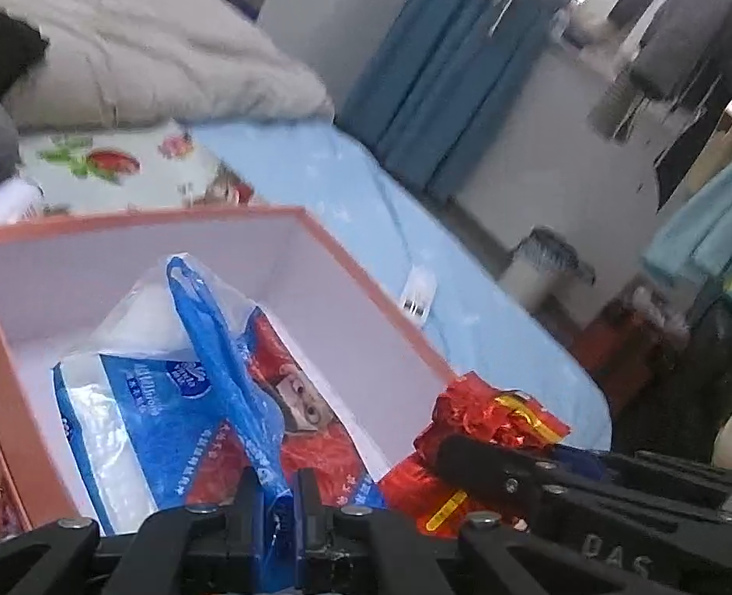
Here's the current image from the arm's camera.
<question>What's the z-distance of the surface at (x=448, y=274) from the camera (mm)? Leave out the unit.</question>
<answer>864</answer>
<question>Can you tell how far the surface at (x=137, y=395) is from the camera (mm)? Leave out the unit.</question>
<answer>167</answer>
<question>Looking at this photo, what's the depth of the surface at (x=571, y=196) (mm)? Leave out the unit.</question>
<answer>2284</answer>
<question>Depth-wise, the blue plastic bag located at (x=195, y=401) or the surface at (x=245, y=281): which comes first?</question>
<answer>blue plastic bag located at (x=195, y=401)</answer>
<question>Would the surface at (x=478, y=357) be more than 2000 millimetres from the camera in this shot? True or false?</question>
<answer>false</answer>
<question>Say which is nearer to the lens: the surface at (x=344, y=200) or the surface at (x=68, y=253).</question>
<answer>surface at (x=68, y=253)</answer>
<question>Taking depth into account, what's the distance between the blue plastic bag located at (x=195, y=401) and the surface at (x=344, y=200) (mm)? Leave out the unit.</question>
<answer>730</answer>
